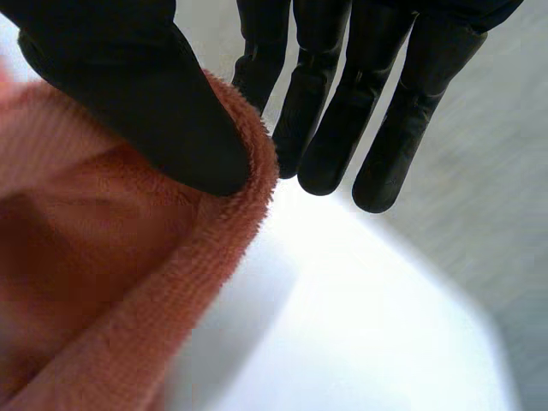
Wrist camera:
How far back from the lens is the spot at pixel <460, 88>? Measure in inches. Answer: The spot at pixel <460, 88> lies at roughly 20.5 inches from the camera.
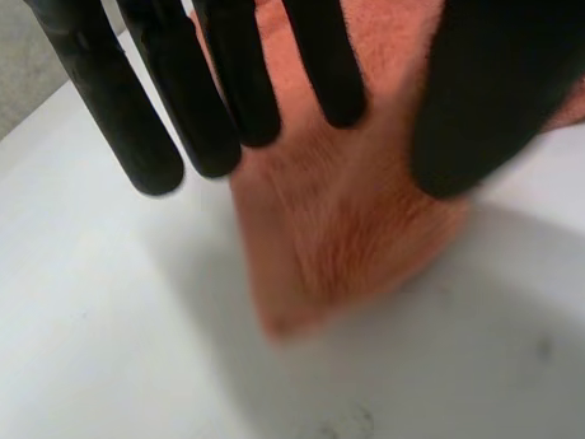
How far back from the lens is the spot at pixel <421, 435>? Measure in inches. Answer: The spot at pixel <421, 435> lies at roughly 4.1 inches from the camera.
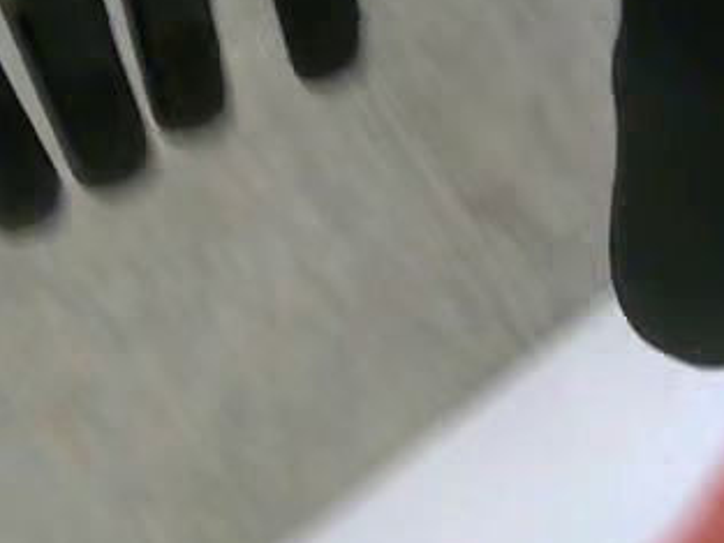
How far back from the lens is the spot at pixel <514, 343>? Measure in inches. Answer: The spot at pixel <514, 343> lies at roughly 26.4 inches from the camera.
